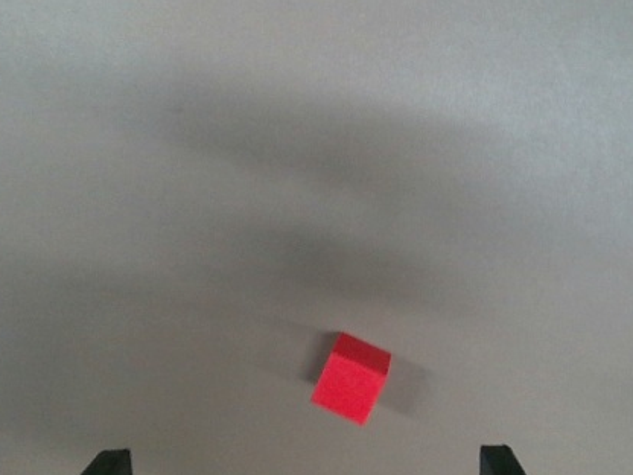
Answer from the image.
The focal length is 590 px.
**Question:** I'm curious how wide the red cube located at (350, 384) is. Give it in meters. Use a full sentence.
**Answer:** Width-wise, the red cube located at (350, 384) comes in at 0.036 meters.

